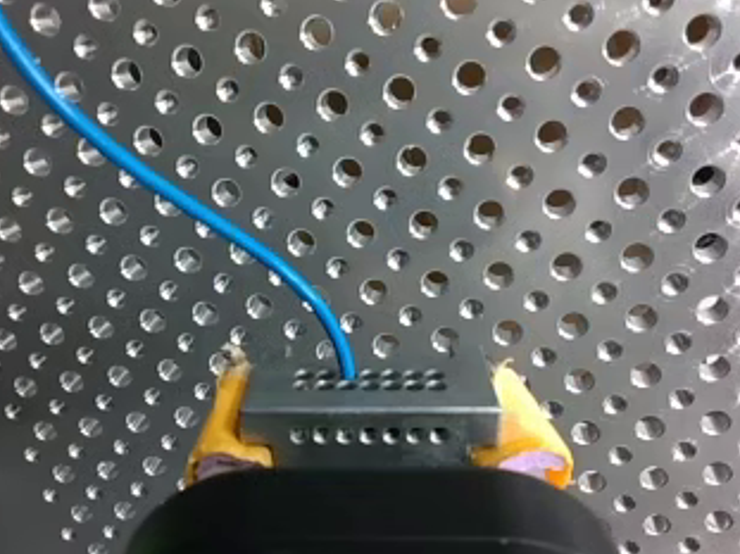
Calculate the distance from the point at (51, 383) to the grey connector at (367, 422). Measure in centimetres. No need to be exact. Answer: 20
distance from camera to the grey connector at (367, 422) in centimetres? No need to be exact. Answer: 11
How much distance separates the camera from the point at (327, 162) in centimetres? No need to be exact. Answer: 22
